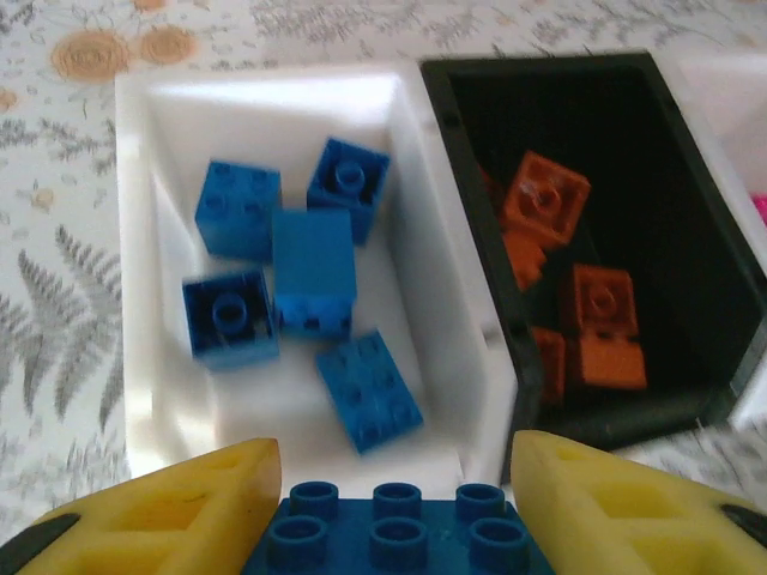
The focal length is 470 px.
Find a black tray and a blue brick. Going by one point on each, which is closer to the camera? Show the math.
Black tray: at (601, 114), depth ~ 24.4 cm
Blue brick: at (350, 174), depth ~ 21.7 cm
Comparison: 21.7 < 24.4
Closer: blue brick
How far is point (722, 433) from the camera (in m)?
0.249
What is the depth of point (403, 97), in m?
0.196
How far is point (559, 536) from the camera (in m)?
0.067
